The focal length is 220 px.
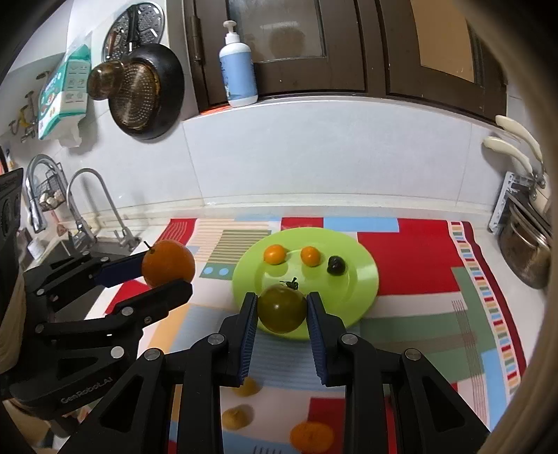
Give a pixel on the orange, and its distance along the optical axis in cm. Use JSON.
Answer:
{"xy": [168, 261], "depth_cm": 12.1}

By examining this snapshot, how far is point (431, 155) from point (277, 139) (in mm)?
300

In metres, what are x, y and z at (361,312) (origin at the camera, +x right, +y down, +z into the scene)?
(0.104, 0.106, 0.239)

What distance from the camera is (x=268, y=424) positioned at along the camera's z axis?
0.15 meters

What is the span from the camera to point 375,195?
1.315 feet

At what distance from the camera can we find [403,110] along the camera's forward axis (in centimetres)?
29.1

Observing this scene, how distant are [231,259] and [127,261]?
0.26 m

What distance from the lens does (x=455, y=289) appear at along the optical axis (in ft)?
0.83

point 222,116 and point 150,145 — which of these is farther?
point 150,145

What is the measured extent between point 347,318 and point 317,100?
0.34 metres

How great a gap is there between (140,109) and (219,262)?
35.2 centimetres

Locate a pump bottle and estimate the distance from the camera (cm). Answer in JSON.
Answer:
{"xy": [238, 73], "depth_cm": 31.2}

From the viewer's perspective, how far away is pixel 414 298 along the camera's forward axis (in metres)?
0.26

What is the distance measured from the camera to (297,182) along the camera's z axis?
41.8 cm

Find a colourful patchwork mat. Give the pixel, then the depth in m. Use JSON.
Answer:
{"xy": [418, 262], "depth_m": 0.313}

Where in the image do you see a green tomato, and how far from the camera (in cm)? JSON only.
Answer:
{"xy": [281, 311], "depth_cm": 10.3}

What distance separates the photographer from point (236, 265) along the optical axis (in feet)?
1.20

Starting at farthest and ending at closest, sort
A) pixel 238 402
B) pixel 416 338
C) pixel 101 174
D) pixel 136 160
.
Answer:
pixel 101 174
pixel 136 160
pixel 416 338
pixel 238 402

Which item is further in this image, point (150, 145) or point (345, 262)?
point (150, 145)

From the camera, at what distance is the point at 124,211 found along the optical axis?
0.54 m

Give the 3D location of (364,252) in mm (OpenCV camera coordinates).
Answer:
(138, 40, 326)
